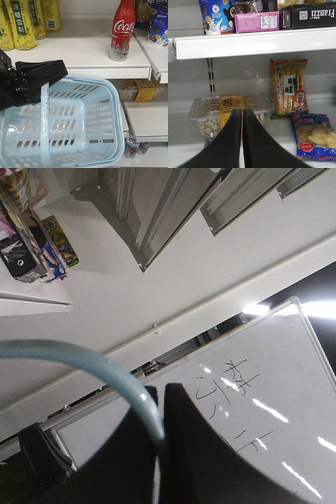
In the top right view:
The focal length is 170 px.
(1) What depth would a depth sensor at the camera report for the blue chip bag @ (317, 136)? Answer in millimeters.
Solution: 452 millimeters
(2) How far off is the corn-stick bag @ (288, 87) from whoever took this picture? Answer in millimeters.
Solution: 608 millimeters
(3) The spot at (308, 28) is how far from the camera? Answer in millimeters.
Solution: 288 millimeters
